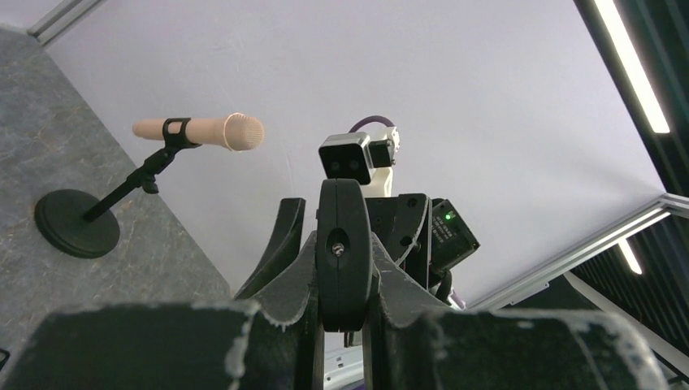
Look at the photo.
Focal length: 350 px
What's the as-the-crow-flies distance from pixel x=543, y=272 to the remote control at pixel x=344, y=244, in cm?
87.5
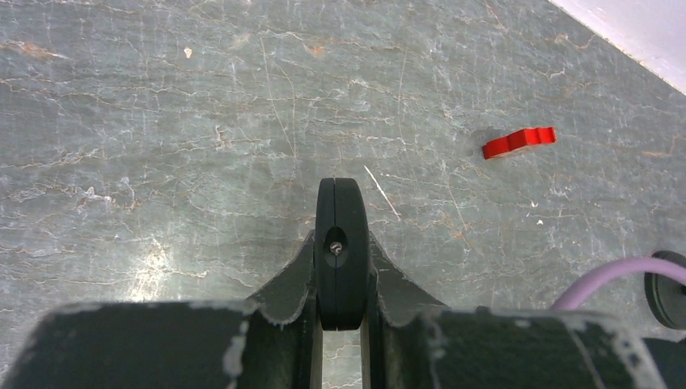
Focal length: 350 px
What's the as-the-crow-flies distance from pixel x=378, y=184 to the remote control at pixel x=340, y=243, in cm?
27.6
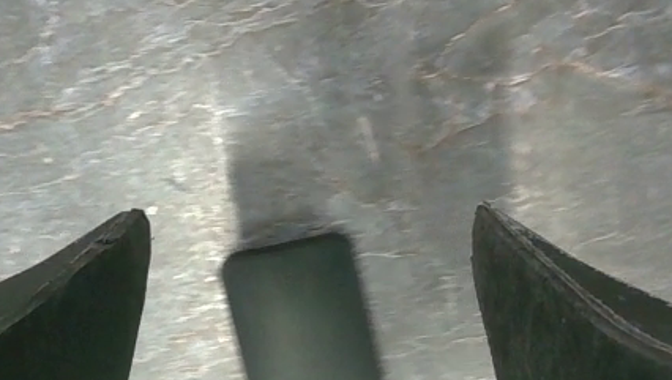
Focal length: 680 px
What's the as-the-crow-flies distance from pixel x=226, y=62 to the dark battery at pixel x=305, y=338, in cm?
8.1
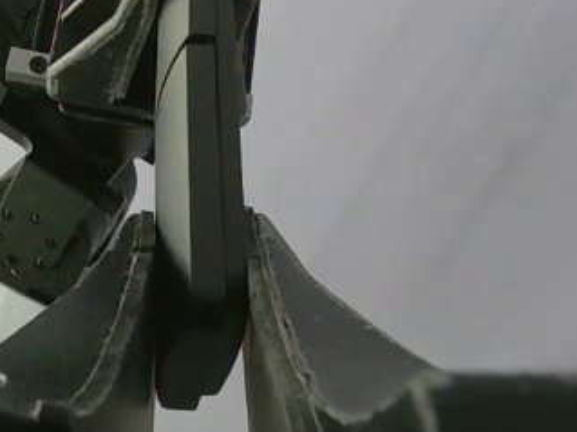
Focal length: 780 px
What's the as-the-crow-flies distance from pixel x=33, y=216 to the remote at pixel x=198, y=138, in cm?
23.3
